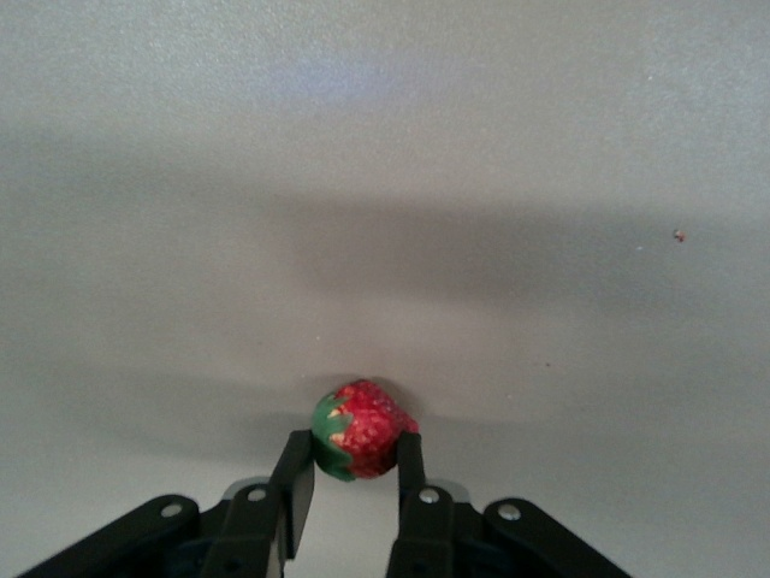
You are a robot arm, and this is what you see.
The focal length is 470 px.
Planning a pinch grasp: is the strawberry narrower than the 20 mm finger gap?
A: No B: Yes
Answer:
A
From where this photo was taken, how far away is the strawberry?
A: 153 mm B: 287 mm C: 81 mm D: 43 mm
Answer:
A
